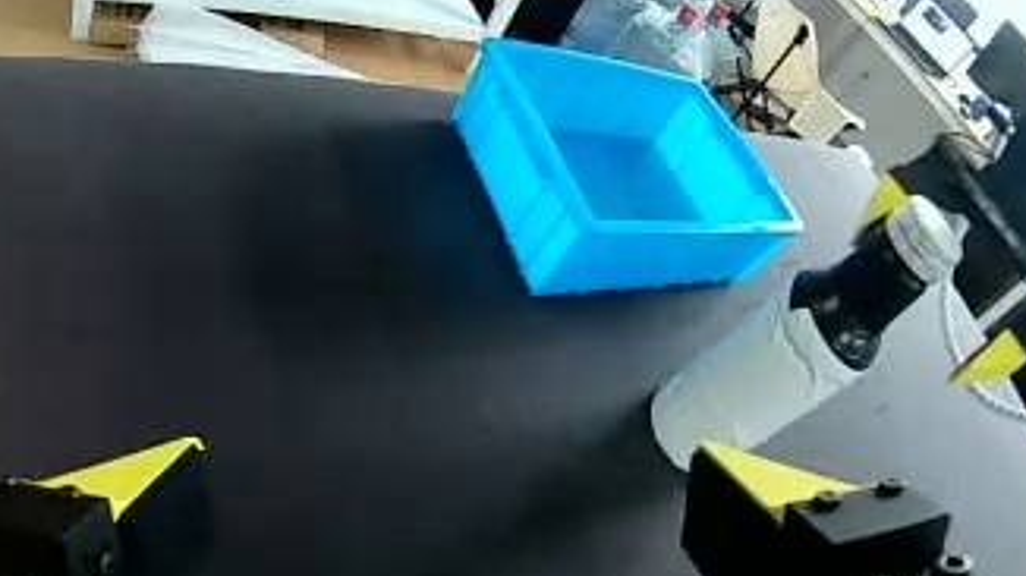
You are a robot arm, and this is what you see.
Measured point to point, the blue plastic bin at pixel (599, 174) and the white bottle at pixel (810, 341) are 25.2 centimeters apart.
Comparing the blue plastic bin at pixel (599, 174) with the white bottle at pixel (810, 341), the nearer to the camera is the white bottle.
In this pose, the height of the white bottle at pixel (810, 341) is 19.2 centimeters.
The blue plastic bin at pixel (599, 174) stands 7.2 centimeters high.
